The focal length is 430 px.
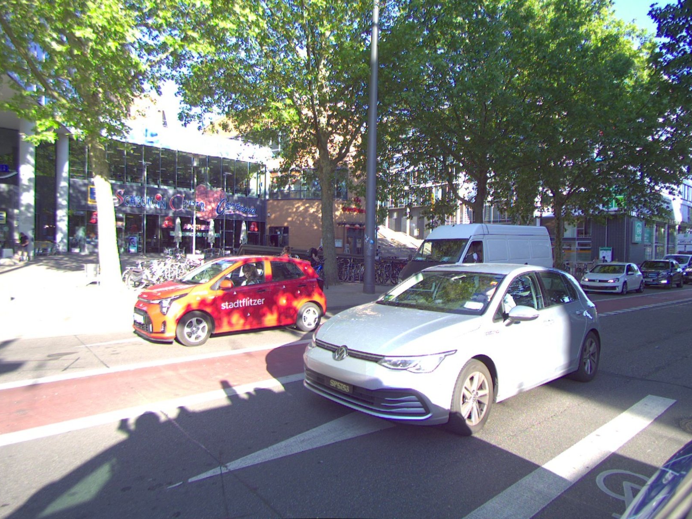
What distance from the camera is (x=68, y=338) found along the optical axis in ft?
23.7

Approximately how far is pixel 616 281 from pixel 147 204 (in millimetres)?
35945

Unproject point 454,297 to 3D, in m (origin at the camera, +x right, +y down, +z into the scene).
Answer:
(1.39, 0.47, 5.58)

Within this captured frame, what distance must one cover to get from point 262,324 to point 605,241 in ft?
191

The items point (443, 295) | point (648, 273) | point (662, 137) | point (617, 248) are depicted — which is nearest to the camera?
point (443, 295)

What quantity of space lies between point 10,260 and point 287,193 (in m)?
26.5

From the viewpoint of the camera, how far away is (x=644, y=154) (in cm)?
2627

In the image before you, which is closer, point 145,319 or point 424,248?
point 145,319

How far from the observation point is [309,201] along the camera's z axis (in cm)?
4488

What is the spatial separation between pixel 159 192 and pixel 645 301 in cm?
3709

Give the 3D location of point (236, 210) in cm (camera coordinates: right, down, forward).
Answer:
(-1137, -491, 4402)

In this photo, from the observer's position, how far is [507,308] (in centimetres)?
473

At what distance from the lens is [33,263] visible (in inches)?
939

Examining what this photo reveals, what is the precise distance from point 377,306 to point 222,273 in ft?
12.3

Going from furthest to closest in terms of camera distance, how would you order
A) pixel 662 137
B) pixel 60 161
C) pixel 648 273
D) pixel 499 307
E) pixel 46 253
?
1. pixel 60 161
2. pixel 46 253
3. pixel 662 137
4. pixel 648 273
5. pixel 499 307

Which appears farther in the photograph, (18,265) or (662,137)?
(662,137)

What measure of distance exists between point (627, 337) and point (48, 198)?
128ft

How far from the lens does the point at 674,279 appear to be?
24.3 metres

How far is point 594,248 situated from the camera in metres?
55.8

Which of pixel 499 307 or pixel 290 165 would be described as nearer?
pixel 499 307

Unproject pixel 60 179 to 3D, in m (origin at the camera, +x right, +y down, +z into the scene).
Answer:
(-22.64, -6.08, 33.06)

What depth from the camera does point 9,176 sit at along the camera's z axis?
31.9 metres

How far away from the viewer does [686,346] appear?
7.56 meters
